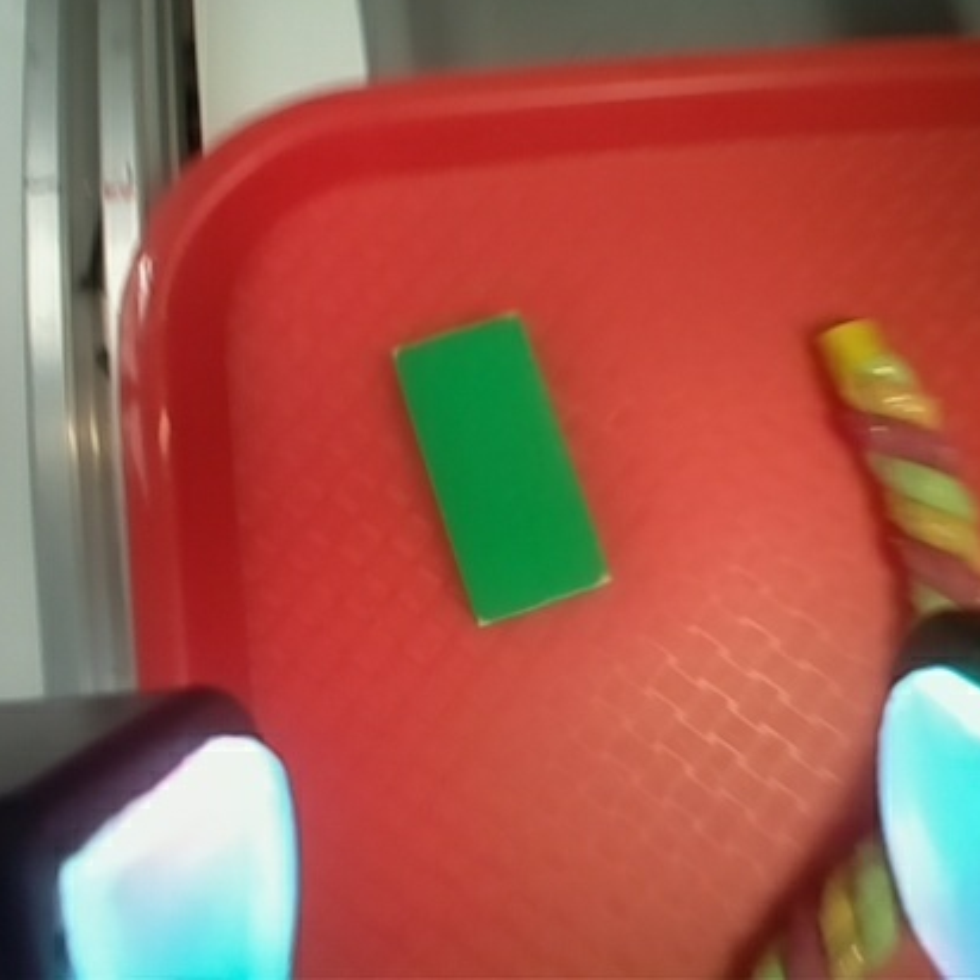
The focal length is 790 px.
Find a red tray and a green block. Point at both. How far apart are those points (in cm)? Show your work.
Red tray: at (586, 788), depth ~ 16.1 cm
Green block: at (522, 534), depth ~ 15.7 cm
Gap in the image plane ~ 5.5 cm
Depth gap = 16.1 - 15.7 = 0.4 cm
Straight-line distance = sqrt(gap in the image plane**2 + depth gap**2) = sqrt(5.5**2 + 0.4**2) = 5.5 cm
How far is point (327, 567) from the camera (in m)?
0.166
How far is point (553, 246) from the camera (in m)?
0.183
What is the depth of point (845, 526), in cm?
17.5
